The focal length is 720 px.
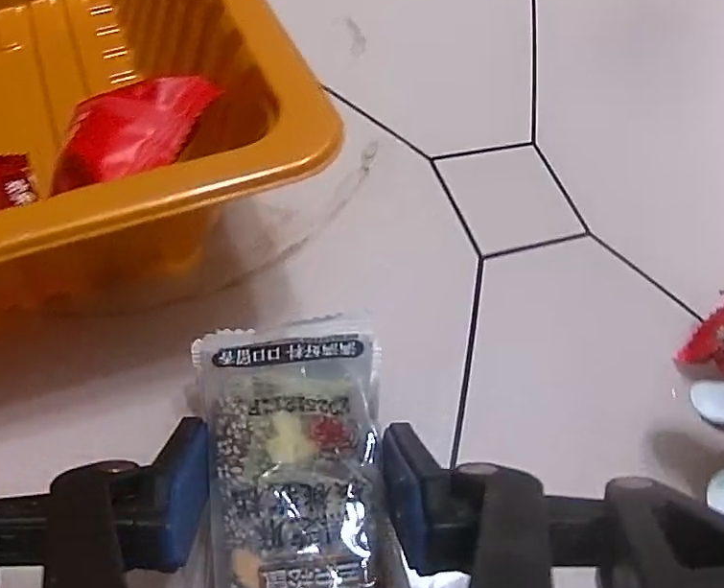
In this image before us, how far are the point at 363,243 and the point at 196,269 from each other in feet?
0.179

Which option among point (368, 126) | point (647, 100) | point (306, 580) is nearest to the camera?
point (306, 580)

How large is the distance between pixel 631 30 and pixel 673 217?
12.6 cm

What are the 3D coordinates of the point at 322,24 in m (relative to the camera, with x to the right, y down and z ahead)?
(-0.016, -0.116, 0.293)

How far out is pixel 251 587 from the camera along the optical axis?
134 mm

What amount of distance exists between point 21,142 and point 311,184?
107mm

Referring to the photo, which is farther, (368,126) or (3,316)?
(368,126)

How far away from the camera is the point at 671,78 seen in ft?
1.022

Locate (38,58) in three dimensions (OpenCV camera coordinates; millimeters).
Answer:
(-130, -95, 257)

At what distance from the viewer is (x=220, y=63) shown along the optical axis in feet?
0.637

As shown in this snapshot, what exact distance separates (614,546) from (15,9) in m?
0.306

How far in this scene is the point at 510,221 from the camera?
245mm

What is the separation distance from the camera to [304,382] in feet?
0.501

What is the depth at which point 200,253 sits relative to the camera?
219 millimetres

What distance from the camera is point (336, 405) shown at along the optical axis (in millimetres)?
151

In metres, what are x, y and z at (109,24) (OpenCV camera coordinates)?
(-0.105, -0.113, 0.271)

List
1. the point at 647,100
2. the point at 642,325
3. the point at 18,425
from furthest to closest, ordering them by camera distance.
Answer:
the point at 647,100, the point at 642,325, the point at 18,425

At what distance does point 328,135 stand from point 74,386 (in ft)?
0.331

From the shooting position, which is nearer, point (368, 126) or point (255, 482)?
point (255, 482)

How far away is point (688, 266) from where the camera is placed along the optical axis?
0.809 feet

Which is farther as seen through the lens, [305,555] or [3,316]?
[3,316]

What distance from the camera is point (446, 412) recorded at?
202mm
